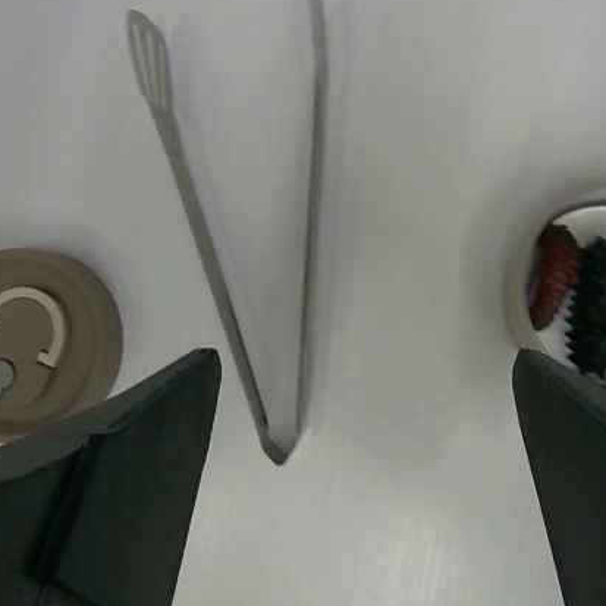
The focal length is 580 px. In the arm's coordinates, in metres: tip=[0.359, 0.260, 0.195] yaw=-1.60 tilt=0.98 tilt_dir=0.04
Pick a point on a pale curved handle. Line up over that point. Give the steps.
Pale curved handle: pixel (50, 355)
Where the gripper would land: (403, 356)
Offset right in the picture ≈ -0.205 m
Offset up in the picture ≈ 0.002 m
Picture right, in the arm's axes = (cos(yaw), sin(yaw)) = (cos(-1.60), sin(-1.60)) = (-0.029, -1.000)
Picture up, in the arm's axes = (-sin(yaw), cos(yaw)) = (1.000, -0.029)
Move = offset right × picture right + offset up × picture up = -0.205 × (-0.029, -1.000) + 0.002 × (1.000, -0.029) = (0.008, 0.205) m
New position = tip + move = (0.359, 0.260) + (0.008, 0.205) = (0.367, 0.465) m
Distance to move = √(0.008² + 0.205²) = 0.205 m
Lined up before moving (within 0.02 m)? 0.205 ≥ 0.02, so no
